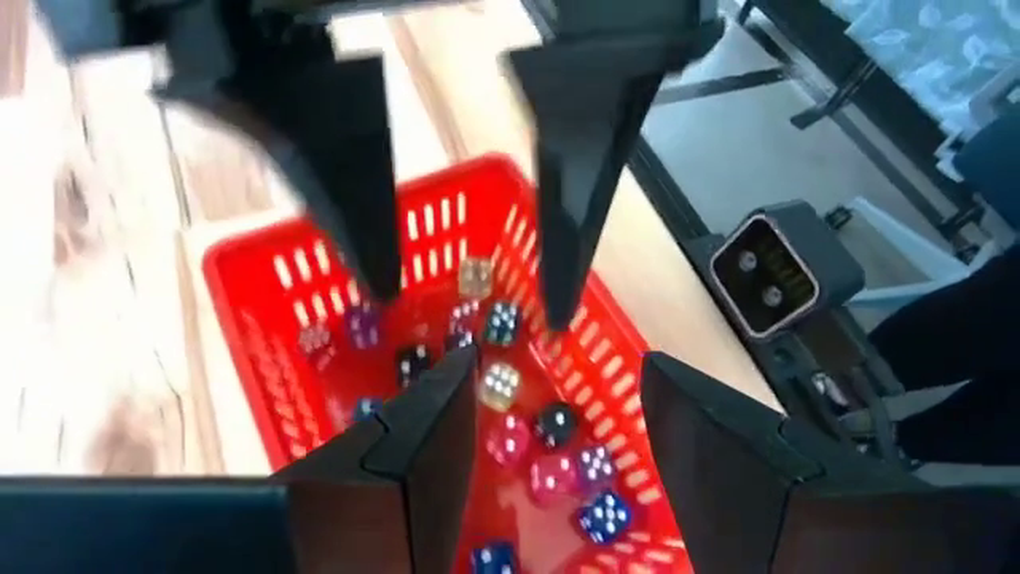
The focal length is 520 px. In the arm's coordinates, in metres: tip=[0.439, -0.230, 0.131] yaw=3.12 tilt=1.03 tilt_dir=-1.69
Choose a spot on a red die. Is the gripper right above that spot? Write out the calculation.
Red die: at (507, 440)
Spot straight below the gripper: (501, 511)
Gap right in the picture ≈ 0.001 m
Gap up in the picture ≈ 0.024 m
Picture right, in the arm's axes = (cos(yaw), sin(yaw)) = (cos(3.12), sin(3.12)) = (-1.000, 0.022)
Picture up, in the arm's axes = (-sin(yaw), cos(yaw)) = (-0.022, -1.000)
Move = gap right * picture right + gap up * picture up = 0.001 * (-1.000, 0.022) + 0.024 * (-0.022, -1.000) = (-0.002, -0.024) m
New position = tip + move = (0.439, -0.230) + (-0.002, -0.024) = (0.437, -0.254) m
Distance to move = sqrt((-0.002)^2 + (-0.024)^2) = 0.024 m
Lined up (within 0.02 m)? 0.024 >= 0.02, so no
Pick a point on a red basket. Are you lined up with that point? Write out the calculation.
Red basket: at (281, 284)
Spot straight below the gripper: (501, 511)
Gap right in the picture ≈ -0.085 m
Gap up in the picture ≈ 0.063 m
Picture right, in the arm's axes = (cos(yaw), sin(yaw)) = (cos(3.12), sin(3.12)) = (-1.000, 0.022)
Picture up, in the arm's axes = (-sin(yaw), cos(yaw)) = (-0.022, -1.000)
Move = gap right * picture right + gap up * picture up = -0.085 * (-1.000, 0.022) + 0.063 * (-0.022, -1.000) = (0.084, -0.065) m
New position = tip + move = (0.439, -0.230) + (0.084, -0.065) = (0.523, -0.295) m
Distance to move = sqrt(0.084^2 + (-0.065)^2) = 0.106 m
Lined up (within 0.02 m)? 0.106 >= 0.02, so no
